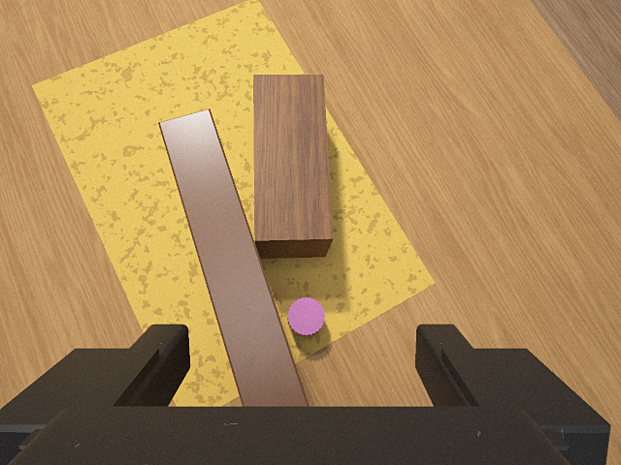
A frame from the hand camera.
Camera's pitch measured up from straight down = 16 deg
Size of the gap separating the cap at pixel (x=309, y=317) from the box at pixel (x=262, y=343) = 0.8 cm
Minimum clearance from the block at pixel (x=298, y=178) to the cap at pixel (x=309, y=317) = 3.3 cm
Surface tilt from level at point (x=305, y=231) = 0 deg
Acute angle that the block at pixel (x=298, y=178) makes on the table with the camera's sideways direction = 88 deg
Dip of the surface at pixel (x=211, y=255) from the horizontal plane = 0 deg
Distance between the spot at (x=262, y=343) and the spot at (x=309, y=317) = 14.6 cm
